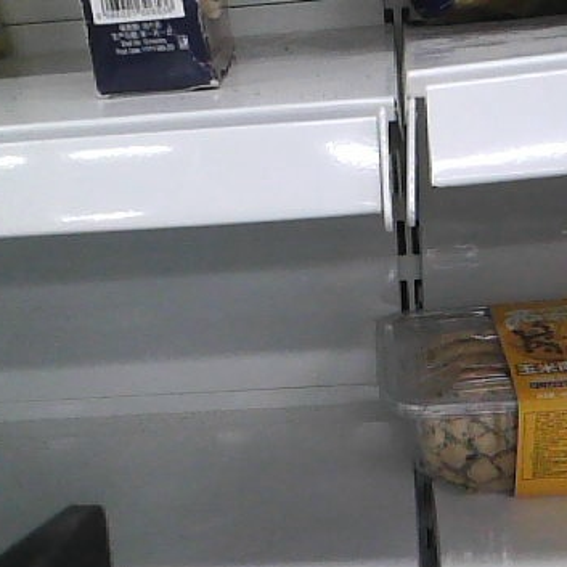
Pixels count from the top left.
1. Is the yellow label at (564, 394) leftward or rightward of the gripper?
Right.
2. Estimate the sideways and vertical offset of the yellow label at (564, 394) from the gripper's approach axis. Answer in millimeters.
126 millimeters right; 125 millimeters down.
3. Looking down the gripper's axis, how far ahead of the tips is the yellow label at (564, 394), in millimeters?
345 millimeters.
